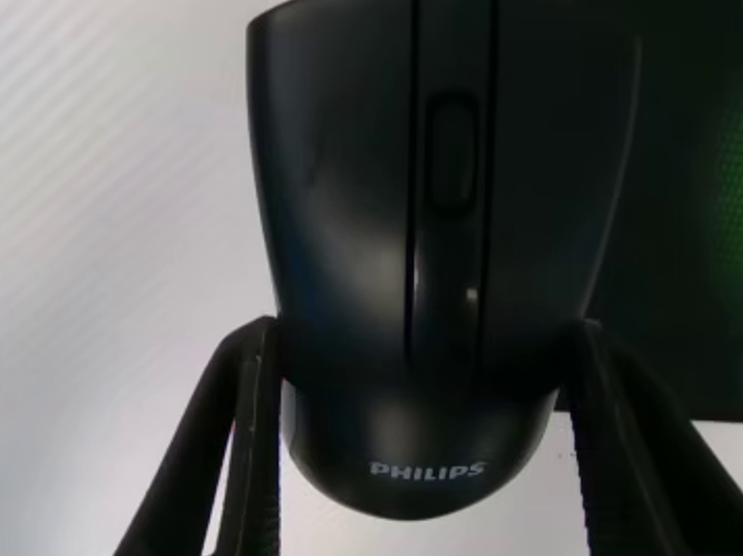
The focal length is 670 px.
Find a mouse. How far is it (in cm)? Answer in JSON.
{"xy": [444, 105], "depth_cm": 9.4}
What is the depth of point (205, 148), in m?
0.218
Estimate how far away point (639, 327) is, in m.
0.277
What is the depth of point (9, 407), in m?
0.250
